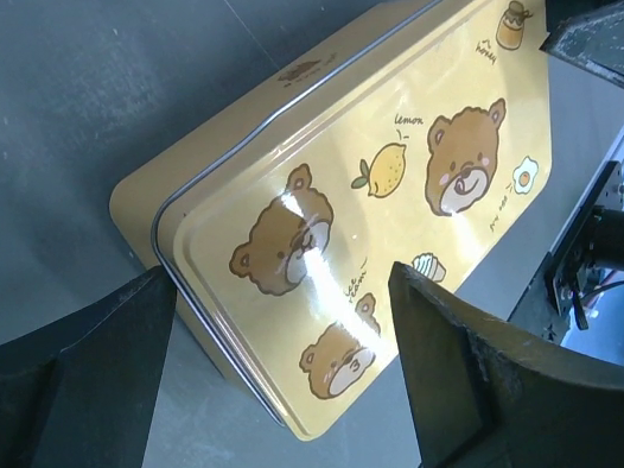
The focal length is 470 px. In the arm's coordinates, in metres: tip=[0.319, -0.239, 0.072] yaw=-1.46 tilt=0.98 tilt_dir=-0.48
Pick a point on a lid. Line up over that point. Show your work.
Lid: pixel (412, 156)
Spot straight below the gripper: (280, 276)
Offset right in the image: about 0.055 m
Offset up in the image: about 0.038 m
Image right, in the arm's axes = (cos(yaw), sin(yaw)) = (cos(-1.46), sin(-1.46)) = (0.111, -0.994)
Image up, in the arm's axes = (-sin(yaw), cos(yaw)) = (0.994, 0.111)
Move = offset right * image right + offset up * image up = 0.055 * (0.111, -0.994) + 0.038 * (0.994, 0.111) = (0.044, -0.050) m
Goal = tip + move = (0.319, -0.239) + (0.044, -0.050) = (0.363, -0.289) m
Distance to move = sqrt(0.044^2 + (-0.050)^2) = 0.067 m
Already lined up (within 0.02 m)? 0.067 >= 0.02, so no
